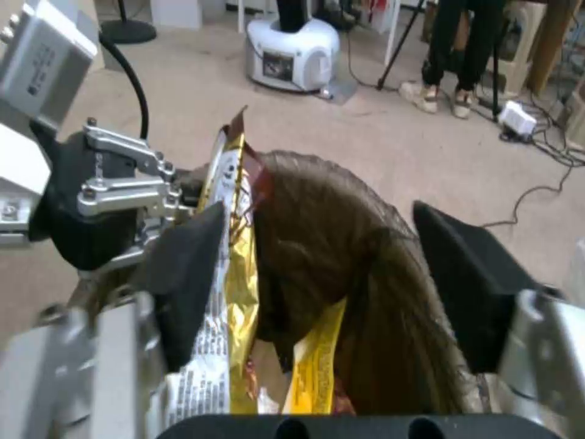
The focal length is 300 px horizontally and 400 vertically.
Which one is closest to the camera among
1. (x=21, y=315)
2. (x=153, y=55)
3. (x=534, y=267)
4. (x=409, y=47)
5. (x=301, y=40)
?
(x=21, y=315)

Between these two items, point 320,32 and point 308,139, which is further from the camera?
point 320,32

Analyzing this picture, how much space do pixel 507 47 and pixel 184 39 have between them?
2119 mm

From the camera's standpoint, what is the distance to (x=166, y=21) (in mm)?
2167

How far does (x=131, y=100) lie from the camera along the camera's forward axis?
1339mm

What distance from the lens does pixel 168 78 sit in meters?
1.564

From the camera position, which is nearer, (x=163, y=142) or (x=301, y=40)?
(x=163, y=142)

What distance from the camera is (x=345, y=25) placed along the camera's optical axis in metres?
2.555

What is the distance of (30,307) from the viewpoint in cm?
67.9

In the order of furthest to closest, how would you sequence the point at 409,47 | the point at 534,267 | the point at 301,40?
the point at 409,47 → the point at 301,40 → the point at 534,267

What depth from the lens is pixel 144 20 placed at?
2.200 m

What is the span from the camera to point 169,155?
1.102 metres

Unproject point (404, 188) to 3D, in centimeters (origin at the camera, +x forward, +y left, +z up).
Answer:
(112.1, -41.8, 8.5)

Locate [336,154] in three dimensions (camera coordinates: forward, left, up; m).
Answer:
(1.222, -0.173, 0.195)

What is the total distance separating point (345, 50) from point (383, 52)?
31.4cm

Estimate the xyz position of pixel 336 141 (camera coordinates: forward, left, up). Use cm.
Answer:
(130.3, -18.4, 25.2)

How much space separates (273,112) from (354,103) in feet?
1.518

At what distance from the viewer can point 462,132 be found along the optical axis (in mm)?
1481

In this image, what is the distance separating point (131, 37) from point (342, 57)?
1.362 metres

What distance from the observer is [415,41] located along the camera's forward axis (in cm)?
253.2

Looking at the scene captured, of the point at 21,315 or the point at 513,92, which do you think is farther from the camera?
the point at 513,92

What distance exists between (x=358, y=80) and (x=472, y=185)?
881 millimetres

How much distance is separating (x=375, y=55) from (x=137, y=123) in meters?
1.694
